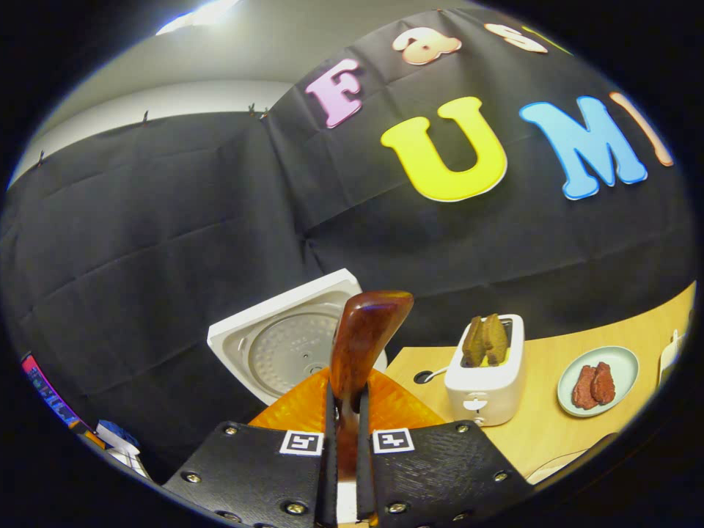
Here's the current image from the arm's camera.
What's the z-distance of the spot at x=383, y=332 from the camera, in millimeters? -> Approx. 82 millimeters.
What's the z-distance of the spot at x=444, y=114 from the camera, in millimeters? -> Approx. 469 millimeters.
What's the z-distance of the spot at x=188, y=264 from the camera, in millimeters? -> Approx. 763 millimeters.
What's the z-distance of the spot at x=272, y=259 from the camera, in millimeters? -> Approx. 1045 millimeters.
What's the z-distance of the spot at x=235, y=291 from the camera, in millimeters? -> Approx. 885 millimeters.
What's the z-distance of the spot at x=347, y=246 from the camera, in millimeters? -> Approx. 878 millimeters.
